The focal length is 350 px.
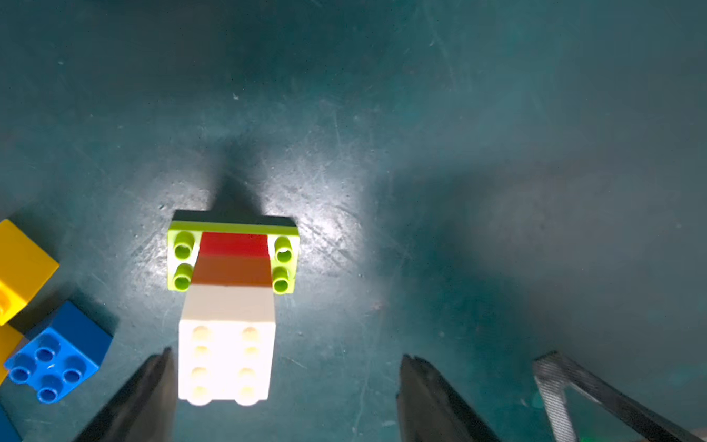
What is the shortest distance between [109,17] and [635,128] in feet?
0.844

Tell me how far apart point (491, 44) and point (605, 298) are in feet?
0.552

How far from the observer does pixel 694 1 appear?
0.187m

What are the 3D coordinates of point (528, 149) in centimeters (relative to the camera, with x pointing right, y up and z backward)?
(8.7, 3.6, -19.7)

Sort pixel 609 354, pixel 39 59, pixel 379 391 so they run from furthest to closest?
1. pixel 609 354
2. pixel 379 391
3. pixel 39 59

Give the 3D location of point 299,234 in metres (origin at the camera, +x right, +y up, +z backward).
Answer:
(-0.029, -0.006, -0.181)

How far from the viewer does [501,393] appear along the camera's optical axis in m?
0.265

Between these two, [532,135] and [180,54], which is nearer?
[180,54]

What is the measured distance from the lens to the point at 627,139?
209 millimetres

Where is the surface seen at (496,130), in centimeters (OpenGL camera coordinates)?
(6.9, 4.3, -18.8)

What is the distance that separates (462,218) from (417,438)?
0.409 feet

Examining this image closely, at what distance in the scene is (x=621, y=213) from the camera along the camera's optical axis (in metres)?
0.228

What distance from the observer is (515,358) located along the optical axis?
0.836 ft

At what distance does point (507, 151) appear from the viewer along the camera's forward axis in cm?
19.4

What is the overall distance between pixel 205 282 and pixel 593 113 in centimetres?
20.1

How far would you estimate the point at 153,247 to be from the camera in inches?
6.43

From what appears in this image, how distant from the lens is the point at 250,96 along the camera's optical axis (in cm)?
14.8

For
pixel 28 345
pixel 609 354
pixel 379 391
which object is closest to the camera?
pixel 28 345

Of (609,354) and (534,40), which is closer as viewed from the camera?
(534,40)

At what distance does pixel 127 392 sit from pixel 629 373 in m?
0.315

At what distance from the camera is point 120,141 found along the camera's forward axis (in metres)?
0.140

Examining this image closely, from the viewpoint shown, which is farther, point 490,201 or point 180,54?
point 490,201

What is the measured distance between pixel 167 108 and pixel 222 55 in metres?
0.033
